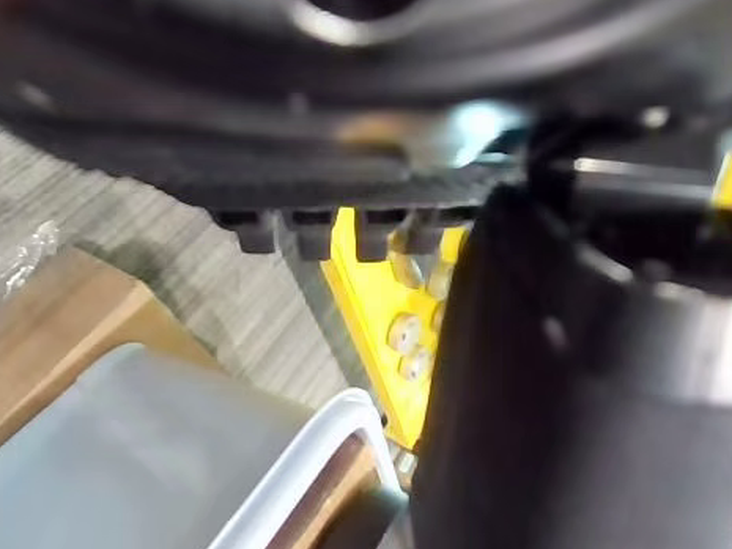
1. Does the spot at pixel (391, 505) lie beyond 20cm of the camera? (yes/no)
yes
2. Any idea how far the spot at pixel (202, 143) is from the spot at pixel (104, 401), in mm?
535mm
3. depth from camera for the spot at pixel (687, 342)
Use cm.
4.3cm
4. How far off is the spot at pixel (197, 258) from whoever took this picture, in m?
0.899m
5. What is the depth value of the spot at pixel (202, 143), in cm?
5.3cm
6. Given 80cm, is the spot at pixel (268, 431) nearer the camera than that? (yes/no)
yes
